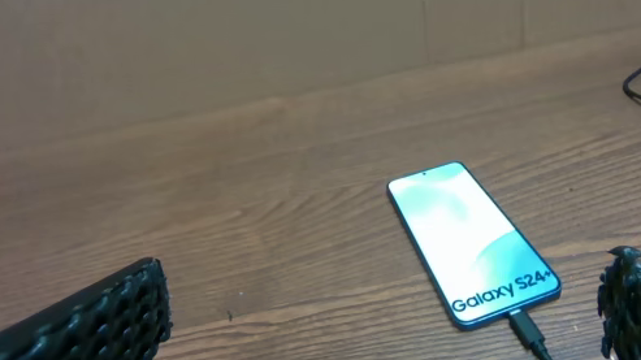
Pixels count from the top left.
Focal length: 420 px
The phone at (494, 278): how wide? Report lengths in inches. 3.0 in
